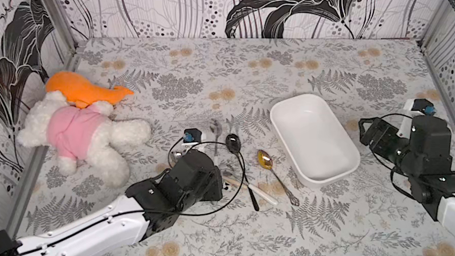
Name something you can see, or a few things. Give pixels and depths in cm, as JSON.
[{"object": "white plush toy pink shirt", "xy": [74, 119], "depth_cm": 93.6}]
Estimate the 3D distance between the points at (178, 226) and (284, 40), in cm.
68.2
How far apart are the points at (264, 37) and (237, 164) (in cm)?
48.2
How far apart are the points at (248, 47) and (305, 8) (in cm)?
22.0
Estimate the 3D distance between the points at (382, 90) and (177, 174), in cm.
73.3
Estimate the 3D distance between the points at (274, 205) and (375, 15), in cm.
70.1
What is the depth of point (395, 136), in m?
0.766
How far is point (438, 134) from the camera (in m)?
0.633
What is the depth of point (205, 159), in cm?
66.8
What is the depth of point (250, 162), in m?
0.962
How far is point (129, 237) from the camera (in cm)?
55.9
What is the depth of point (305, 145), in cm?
96.9
